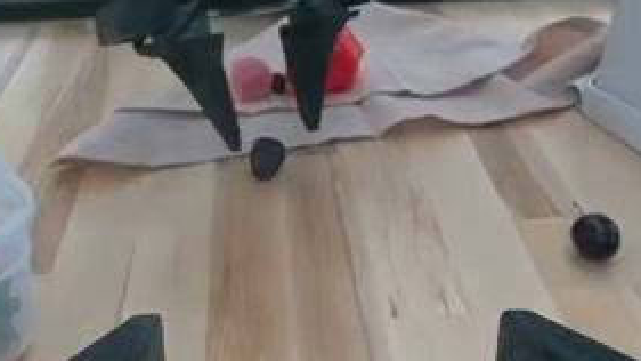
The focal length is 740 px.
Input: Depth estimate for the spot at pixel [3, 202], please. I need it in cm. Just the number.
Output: 32.6
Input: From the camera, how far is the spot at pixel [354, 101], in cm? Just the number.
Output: 56.2
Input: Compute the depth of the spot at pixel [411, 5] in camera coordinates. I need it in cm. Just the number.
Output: 77.7
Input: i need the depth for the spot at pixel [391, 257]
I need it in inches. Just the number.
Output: 16.4
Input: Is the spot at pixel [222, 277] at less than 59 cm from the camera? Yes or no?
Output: yes
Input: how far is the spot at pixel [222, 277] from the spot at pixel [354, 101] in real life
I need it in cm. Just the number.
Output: 21.1
